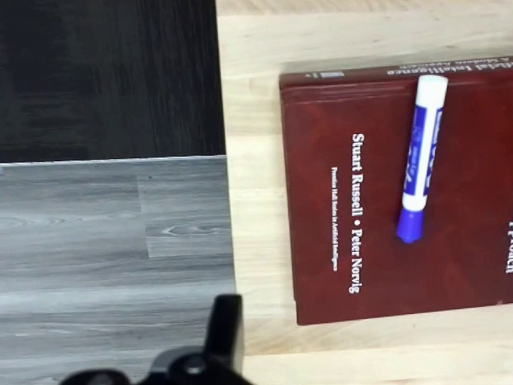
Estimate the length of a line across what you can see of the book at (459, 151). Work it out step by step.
Real size: about 20.1 cm
Edge pixels: (452, 61), (472, 307)
Size in pixels = sqrt((472 - 452)^2 + (307 - 61)^2) = 247 px
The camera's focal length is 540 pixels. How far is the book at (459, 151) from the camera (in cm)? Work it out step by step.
Depth = focal length * real size / size in pixels = 540 * 20.1 / 247 = 43.9 cm
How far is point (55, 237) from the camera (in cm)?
136.9
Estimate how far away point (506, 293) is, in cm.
45.5
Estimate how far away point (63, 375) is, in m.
1.594
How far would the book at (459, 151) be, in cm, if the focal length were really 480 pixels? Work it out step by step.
Depth = focal length * real size / size in pixels = 480 * 20.1 / 247 = 39.1 cm
